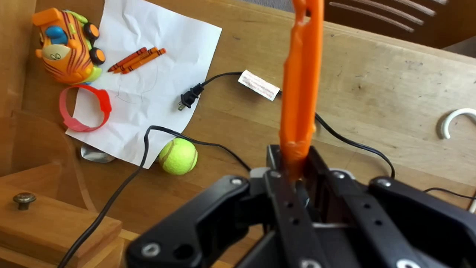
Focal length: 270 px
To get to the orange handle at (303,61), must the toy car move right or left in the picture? Right
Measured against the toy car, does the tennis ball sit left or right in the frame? Right
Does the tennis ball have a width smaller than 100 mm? Yes
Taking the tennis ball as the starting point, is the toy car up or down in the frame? Up
